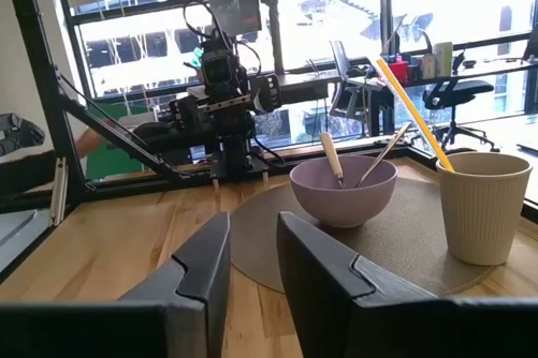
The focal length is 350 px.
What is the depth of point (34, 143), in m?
0.917
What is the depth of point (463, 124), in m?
3.262
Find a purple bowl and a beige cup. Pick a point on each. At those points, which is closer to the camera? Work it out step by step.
Purple bowl: at (343, 207), depth ≈ 44.9 cm
Beige cup: at (483, 188), depth ≈ 33.8 cm
Compare the depths: 33.8 < 44.9
Closer to the camera: beige cup
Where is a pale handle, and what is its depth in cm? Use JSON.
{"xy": [326, 139], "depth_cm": 57.9}
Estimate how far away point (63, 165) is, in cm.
73.4
